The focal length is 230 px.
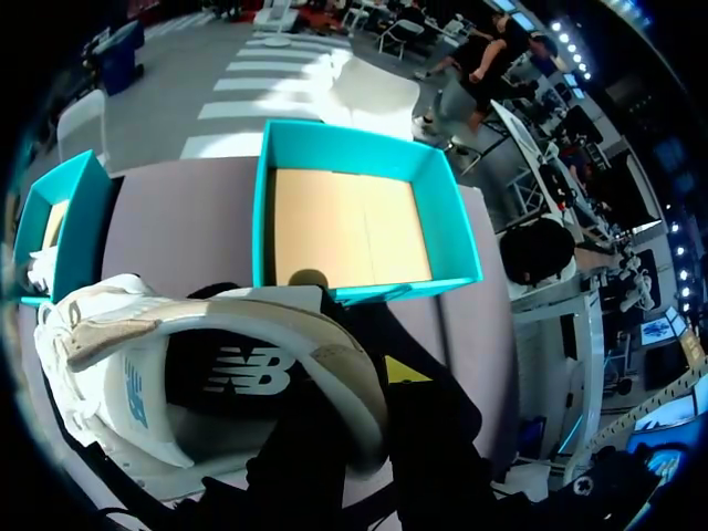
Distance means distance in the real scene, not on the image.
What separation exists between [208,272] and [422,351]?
0.444 metres

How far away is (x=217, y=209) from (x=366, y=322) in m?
0.365

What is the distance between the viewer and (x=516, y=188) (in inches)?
92.06

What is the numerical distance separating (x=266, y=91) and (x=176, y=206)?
6.070 feet

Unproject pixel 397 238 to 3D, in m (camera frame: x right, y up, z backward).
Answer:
(0.062, 0.074, -0.508)

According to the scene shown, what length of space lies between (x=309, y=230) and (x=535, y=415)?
2.800 metres

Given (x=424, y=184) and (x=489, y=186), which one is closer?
(x=424, y=184)

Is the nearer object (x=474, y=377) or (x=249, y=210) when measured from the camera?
(x=249, y=210)

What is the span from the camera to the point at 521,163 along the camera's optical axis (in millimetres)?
2956

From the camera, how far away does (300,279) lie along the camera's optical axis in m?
0.402

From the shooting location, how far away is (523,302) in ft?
6.342

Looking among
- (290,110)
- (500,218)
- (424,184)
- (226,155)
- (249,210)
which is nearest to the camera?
(249,210)

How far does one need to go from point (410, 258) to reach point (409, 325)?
0.483ft

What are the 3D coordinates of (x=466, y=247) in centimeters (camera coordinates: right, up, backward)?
(18.7, 4.8, -42.3)

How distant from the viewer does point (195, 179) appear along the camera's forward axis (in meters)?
0.357

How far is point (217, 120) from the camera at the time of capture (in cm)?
116.9

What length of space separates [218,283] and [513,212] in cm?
281.1

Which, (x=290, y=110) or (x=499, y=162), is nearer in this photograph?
(x=290, y=110)

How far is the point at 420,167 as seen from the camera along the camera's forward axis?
0.508m

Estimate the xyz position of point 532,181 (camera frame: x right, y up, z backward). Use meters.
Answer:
(2.174, 1.202, -2.385)

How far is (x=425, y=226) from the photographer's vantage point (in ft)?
1.750

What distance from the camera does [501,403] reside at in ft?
1.710

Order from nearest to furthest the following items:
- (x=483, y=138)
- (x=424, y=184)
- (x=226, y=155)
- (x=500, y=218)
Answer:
(x=424, y=184)
(x=226, y=155)
(x=500, y=218)
(x=483, y=138)
